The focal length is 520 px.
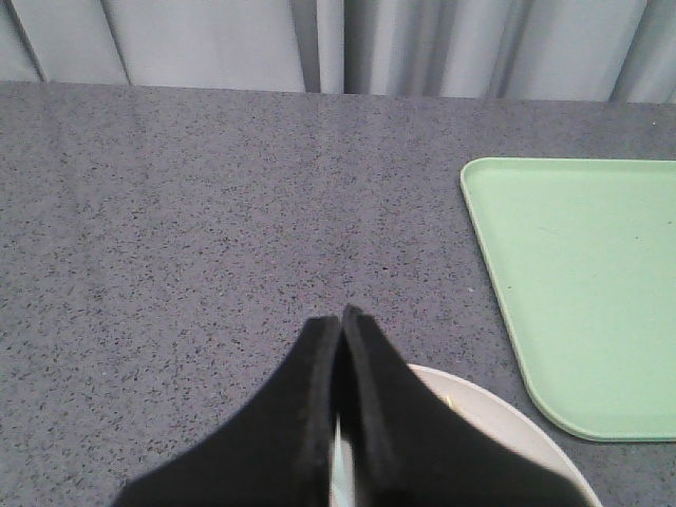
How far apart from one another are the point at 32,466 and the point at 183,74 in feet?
1.38

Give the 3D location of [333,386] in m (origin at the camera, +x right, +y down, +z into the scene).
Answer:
(-0.001, 0.029, 0.098)

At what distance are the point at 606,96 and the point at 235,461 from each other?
0.65m

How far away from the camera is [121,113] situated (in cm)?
53.2

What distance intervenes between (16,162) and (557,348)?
18.38 inches

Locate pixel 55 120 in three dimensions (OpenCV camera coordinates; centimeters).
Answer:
(-28.0, -10.8, 51.6)

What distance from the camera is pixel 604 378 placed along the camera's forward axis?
32.1 cm

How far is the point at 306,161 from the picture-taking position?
0.48 m

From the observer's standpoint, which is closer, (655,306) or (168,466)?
(168,466)

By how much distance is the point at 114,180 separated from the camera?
45.1 centimetres

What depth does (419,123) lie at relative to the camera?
1.793 ft

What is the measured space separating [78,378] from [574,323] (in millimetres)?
317

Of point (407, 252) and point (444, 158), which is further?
point (444, 158)

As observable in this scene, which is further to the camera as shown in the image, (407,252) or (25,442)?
(407,252)

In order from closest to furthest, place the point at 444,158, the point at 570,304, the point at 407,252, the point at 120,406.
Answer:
the point at 120,406 → the point at 570,304 → the point at 407,252 → the point at 444,158

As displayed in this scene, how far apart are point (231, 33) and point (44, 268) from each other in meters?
0.30

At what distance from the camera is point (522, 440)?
0.880 ft

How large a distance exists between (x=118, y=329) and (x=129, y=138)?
0.23m

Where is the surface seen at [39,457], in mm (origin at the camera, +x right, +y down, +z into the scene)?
(-157, 120, 274)

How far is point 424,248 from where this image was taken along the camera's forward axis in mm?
403

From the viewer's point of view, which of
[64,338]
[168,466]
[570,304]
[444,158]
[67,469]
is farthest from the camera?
[444,158]

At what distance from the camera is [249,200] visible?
1.438 feet

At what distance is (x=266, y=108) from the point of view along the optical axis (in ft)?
1.82
